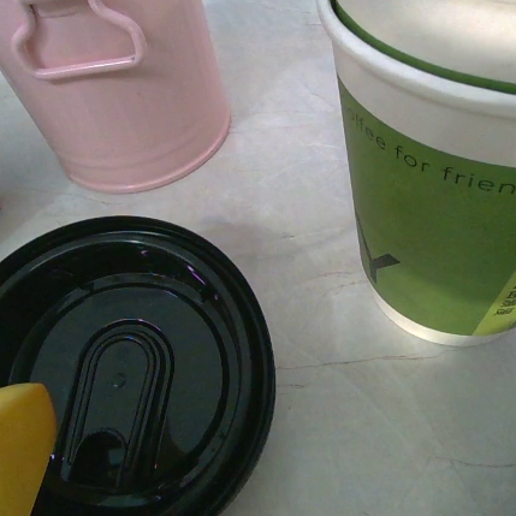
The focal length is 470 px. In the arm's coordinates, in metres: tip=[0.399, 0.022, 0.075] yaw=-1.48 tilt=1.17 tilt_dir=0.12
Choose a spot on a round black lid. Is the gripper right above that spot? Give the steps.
Round black lid: at (125, 314)
Spot straight below the gripper: (304, 482)
Error right in the image ≈ -0.053 m
Error up in the image ≈ 0.041 m
Image right, in the arm's axes = (cos(yaw), sin(yaw)) = (cos(-1.48), sin(-1.48)) = (0.091, -0.996)
Image up, in the arm's axes = (-sin(yaw), cos(yaw)) = (0.996, 0.091)
Move = error right × image right + error up × image up = -0.053 × (0.091, -0.996) + 0.041 × (0.996, 0.091) = (0.036, 0.057) m
Goal = tip + move = (0.399, 0.022) + (0.036, 0.057) = (0.435, 0.079) m
Length of the move = √(0.036² + 0.057²) = 0.067 m
Lined up (within 0.02 m)? 0.067 ≥ 0.02, so no
